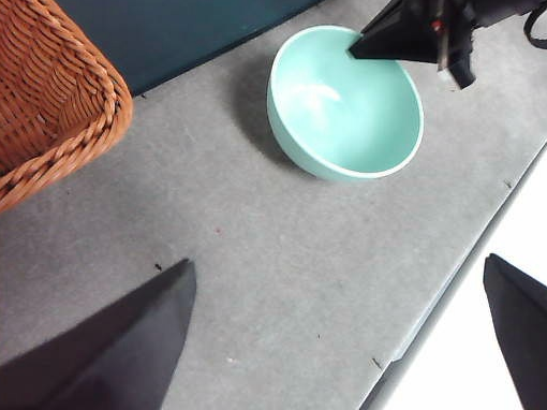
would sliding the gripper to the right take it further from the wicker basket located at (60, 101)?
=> yes
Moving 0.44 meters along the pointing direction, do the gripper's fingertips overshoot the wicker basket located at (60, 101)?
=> yes
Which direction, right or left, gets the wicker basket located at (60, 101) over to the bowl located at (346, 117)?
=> right
